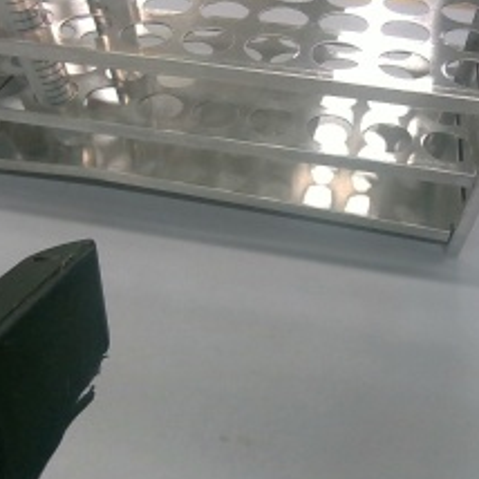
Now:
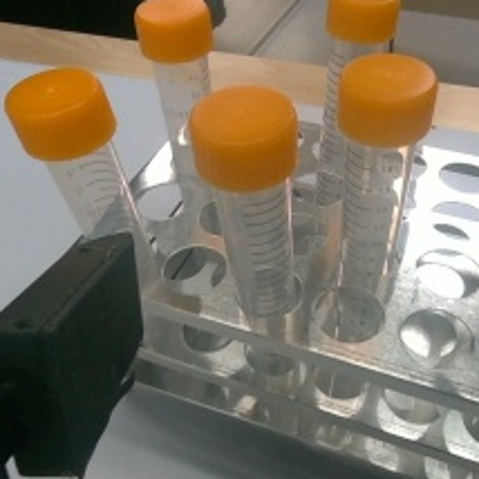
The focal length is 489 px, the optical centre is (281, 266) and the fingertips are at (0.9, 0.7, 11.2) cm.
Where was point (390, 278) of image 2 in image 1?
[135, 12]
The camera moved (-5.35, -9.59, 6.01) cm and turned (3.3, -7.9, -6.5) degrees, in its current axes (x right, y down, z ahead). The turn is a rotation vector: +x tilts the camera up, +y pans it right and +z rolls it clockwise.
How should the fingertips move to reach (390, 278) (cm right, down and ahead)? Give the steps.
Match in image 1: (135, 12)
Lens distortion: small
With the camera's turn undone = (135, 12) rotated by (-3.3, 7.9, 6.5) degrees = (235, 43)
Parallax in y = 43 - 278 = -235 px
Pixels from centre = 43 - 266 = -223 px
Depth = (focal length · move down - pixels from centre · move ahead) / parallax = (489 · (-9.59) - (-223) · 6.01) / (-235) = (-4689.51 - (-1340.23)) / (-235) = -3349.28 / (-235) = 14.3 cm
Right of the camera = (x - centre x) · depth / focal length = (390 - 281) · 14.3 / 489 = 3.2 cm
Down from the camera = (y - centre y) · depth / focal length = (278 - 266) · 14.3 / 489 = 0.4 cm
From the fingertips = (right, down, depth) - fingertips = (3.2, 0.4, 14.3) - (0.9, 0.7, 11.2) = (2.3, -0.3, 3.1) cm
Would the fingertips close on that exact spot? no
